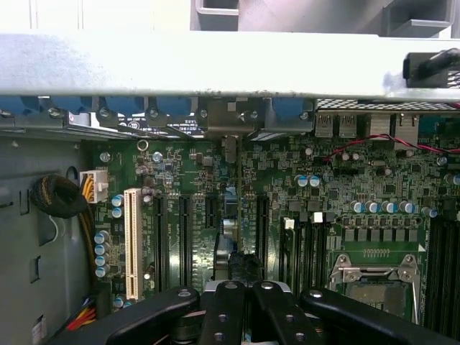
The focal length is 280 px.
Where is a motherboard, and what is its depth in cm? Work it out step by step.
Position in the image: (339, 222)
Endpoints: (95, 214), (429, 231)
Size in the image = √((429 − 95)² + (231 − 214)²) = 334 px
Real size ≈ 27.4 cm
Distance from the camera = focal length × real size / size in the image = 280 × 27.4 / 334 = 23.0 cm
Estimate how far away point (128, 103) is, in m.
0.103
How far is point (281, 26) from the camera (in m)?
0.234
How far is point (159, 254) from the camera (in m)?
0.230
